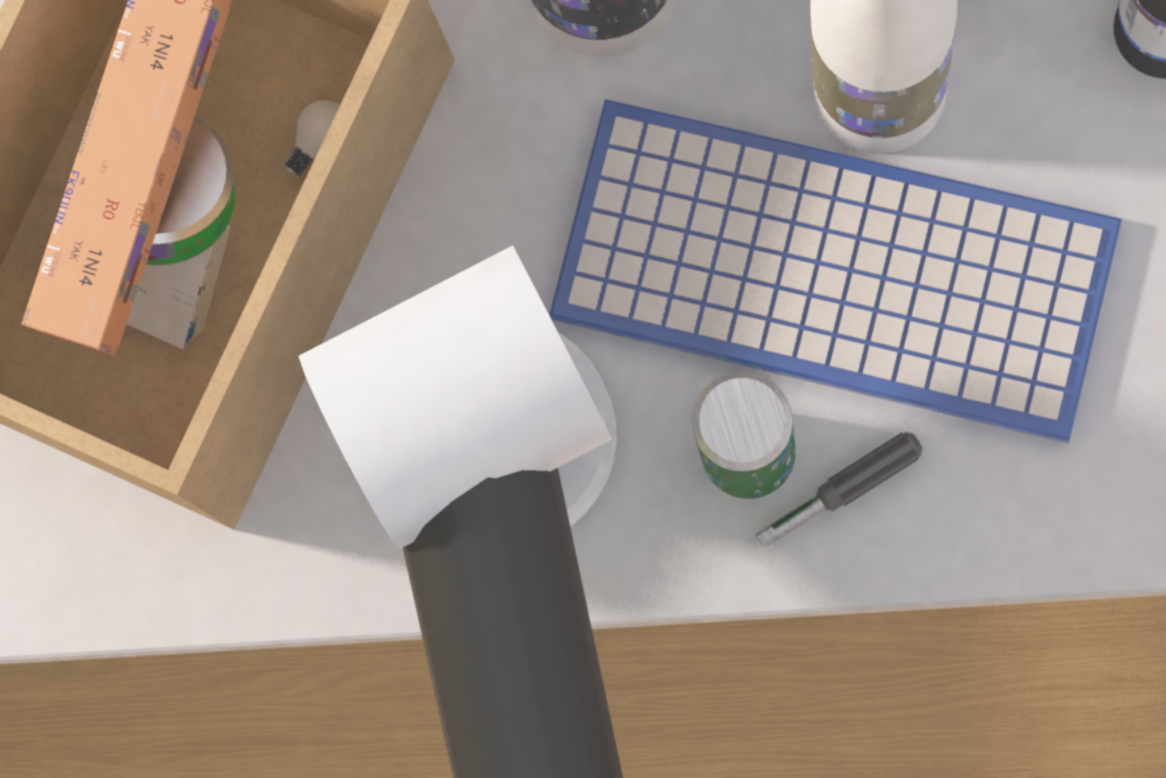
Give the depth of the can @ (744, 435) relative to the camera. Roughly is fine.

1.8 m

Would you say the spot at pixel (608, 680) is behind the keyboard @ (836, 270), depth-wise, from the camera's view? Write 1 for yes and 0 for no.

1

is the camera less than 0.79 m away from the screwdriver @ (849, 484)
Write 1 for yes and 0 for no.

0

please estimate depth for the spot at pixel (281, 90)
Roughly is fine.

2.0 m

